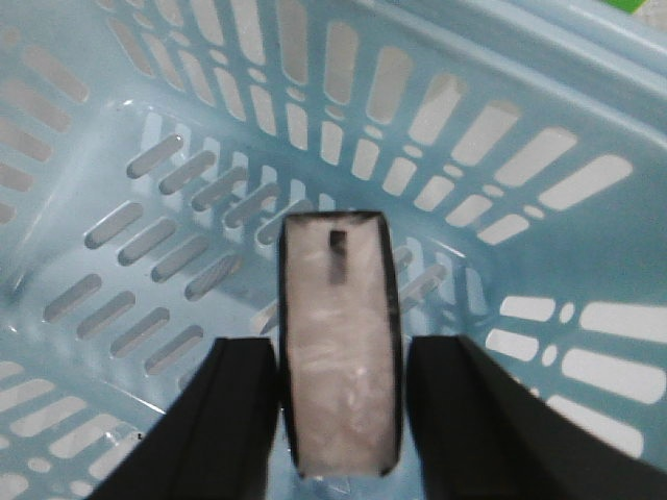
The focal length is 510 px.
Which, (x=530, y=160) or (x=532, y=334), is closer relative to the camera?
(x=530, y=160)

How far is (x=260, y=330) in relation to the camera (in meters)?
0.30

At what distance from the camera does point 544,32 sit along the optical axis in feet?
0.44

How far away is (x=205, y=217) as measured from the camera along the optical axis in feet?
1.00

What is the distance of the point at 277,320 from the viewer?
0.30 metres

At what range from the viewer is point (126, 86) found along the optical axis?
0.30 metres

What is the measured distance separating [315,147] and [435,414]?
0.20m

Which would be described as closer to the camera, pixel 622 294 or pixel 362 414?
pixel 362 414

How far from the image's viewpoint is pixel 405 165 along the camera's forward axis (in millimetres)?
236

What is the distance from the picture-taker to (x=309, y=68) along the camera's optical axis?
0.20m

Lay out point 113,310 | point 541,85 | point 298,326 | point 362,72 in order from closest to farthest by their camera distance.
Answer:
point 298,326 < point 541,85 < point 362,72 < point 113,310

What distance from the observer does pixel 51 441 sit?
9.05 inches

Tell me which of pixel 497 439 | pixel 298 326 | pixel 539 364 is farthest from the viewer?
pixel 539 364

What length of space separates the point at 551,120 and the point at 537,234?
0.08m

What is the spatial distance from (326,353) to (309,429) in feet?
0.05

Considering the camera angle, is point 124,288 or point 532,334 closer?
point 532,334

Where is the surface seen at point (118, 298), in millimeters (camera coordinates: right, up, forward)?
(-121, -35, 295)

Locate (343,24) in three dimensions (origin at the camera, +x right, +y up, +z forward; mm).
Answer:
(4, 66, 161)

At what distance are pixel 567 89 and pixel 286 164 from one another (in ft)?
0.61

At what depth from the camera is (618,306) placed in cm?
18.4

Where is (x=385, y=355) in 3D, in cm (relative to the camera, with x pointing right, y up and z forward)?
(1.1, -2.4, 10.3)

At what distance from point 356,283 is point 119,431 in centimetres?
21.6
